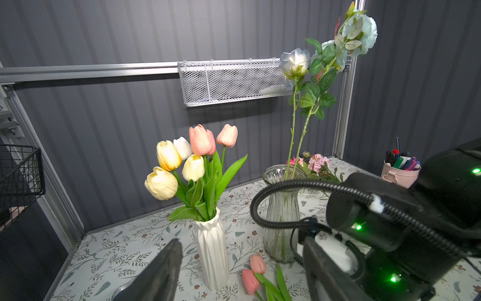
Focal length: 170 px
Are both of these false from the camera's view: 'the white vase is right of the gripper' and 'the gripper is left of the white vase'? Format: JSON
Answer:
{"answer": "yes"}
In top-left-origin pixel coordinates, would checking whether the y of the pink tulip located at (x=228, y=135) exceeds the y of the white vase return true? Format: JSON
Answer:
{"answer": "no"}
